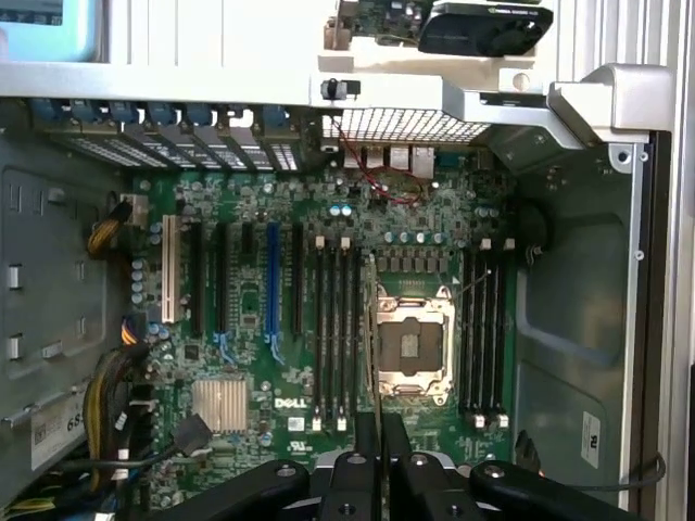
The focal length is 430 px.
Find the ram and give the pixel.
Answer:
[377,358]

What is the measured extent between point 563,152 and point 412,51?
187 mm

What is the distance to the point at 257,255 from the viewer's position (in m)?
0.36

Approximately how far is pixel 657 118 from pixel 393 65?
22.1cm

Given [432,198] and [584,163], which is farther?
[432,198]

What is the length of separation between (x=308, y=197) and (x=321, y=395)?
0.549ft

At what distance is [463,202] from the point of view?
364 millimetres

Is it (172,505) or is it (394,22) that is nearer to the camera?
(394,22)

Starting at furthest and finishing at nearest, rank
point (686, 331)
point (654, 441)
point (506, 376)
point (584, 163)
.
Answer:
point (686, 331)
point (506, 376)
point (584, 163)
point (654, 441)

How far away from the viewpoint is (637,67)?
21.5cm

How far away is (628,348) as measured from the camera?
0.22 m

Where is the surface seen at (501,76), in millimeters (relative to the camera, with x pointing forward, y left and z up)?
(225, -82, 100)

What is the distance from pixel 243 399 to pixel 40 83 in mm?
258

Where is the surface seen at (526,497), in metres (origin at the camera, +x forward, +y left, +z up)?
(0.091, -0.039, -0.050)

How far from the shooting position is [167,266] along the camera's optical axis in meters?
0.34

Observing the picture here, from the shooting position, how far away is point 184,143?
269 mm

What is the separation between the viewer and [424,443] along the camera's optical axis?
14.48 inches

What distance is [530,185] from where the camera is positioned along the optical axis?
0.34 meters
